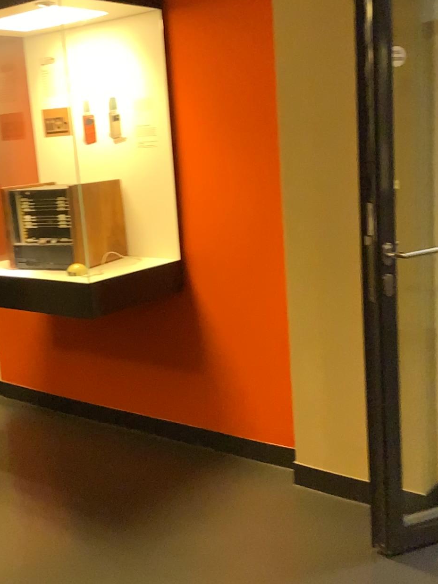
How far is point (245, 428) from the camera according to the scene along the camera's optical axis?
3.45 m

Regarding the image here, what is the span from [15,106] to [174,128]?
1109mm

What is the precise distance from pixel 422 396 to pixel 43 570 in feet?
4.84

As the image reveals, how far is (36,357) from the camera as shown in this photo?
4.25 m

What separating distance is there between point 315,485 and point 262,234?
1.05 m

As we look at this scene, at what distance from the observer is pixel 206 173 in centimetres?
327

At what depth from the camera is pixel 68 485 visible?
324cm

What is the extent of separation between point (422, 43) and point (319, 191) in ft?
2.06

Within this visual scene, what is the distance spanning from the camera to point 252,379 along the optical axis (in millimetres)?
3347

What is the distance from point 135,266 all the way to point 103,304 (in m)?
0.22

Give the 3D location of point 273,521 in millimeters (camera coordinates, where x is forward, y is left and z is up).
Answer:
(2858, -206, -865)

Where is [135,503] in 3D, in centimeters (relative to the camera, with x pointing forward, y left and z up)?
(306, 34, -86)

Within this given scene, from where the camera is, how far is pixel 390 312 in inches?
96.4

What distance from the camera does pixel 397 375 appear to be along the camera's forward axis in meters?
2.53

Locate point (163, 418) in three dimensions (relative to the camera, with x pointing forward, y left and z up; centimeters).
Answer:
(372, 27, -62)

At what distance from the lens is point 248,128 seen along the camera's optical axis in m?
3.08

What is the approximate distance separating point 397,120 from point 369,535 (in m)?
1.44

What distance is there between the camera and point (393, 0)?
2472 mm
